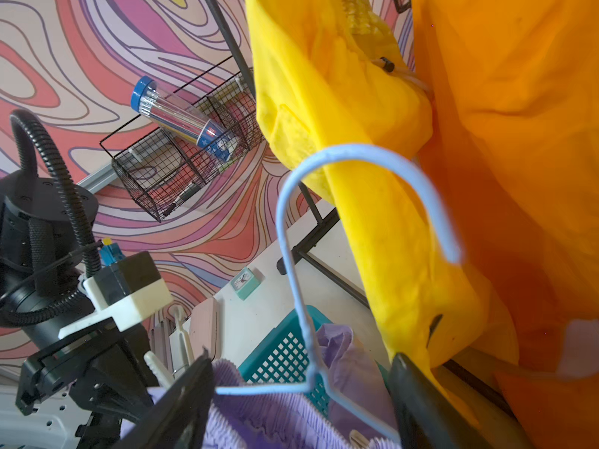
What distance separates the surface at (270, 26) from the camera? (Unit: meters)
0.082 m.
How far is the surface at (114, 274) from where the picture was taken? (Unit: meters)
0.182 m.
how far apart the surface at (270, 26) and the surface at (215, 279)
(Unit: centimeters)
76.5 cm.
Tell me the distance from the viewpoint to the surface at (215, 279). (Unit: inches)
30.4 in.
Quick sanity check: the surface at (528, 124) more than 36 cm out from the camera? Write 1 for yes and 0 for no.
0
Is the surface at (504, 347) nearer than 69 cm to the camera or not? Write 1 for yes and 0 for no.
1
